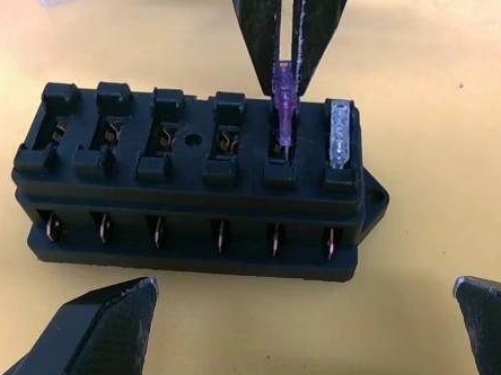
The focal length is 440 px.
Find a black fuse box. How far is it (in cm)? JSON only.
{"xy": [164, 178], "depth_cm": 10.7}
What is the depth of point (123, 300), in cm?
8.2
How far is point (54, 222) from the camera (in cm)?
11.9
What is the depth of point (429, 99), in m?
0.160
